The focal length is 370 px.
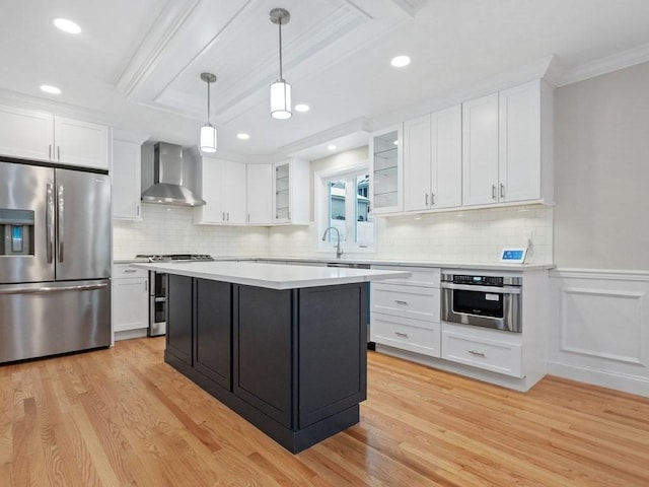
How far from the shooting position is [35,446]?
6.55 feet

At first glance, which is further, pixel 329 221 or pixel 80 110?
pixel 329 221

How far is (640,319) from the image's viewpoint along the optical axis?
8.96 ft

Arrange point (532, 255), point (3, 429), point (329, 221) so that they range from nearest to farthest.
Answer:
1. point (3, 429)
2. point (532, 255)
3. point (329, 221)

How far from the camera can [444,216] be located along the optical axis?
3912mm

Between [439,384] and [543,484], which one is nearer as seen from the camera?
[543,484]

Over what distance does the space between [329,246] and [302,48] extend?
307cm

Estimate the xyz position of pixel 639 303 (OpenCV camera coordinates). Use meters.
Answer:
(2.33, 0.45, 2.74)

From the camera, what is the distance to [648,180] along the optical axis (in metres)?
2.72

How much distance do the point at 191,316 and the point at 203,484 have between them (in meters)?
1.48

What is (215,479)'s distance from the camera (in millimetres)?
1716

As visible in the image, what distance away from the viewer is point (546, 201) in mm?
3033

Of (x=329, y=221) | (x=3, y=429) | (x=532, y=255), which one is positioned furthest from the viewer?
(x=329, y=221)

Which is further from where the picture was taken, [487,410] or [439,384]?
[439,384]

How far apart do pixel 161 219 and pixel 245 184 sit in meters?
1.37

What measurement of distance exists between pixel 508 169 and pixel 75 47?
137 inches

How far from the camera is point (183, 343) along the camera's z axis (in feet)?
10.2

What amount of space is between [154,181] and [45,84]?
191 cm

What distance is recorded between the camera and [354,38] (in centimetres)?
249

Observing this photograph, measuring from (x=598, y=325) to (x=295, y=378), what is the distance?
99.1 inches

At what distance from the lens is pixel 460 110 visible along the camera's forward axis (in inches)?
134

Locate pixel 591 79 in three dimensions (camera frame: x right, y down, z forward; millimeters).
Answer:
(2158, -1323, 2984)

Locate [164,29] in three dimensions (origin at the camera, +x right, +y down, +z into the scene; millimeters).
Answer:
(-1046, -1398, 2420)
